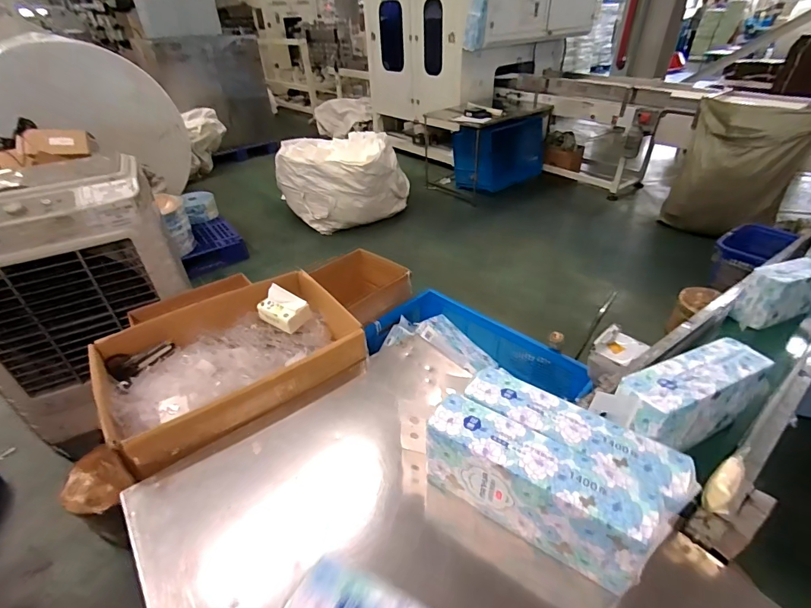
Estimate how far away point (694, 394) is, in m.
0.695
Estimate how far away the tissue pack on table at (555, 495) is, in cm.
65.5
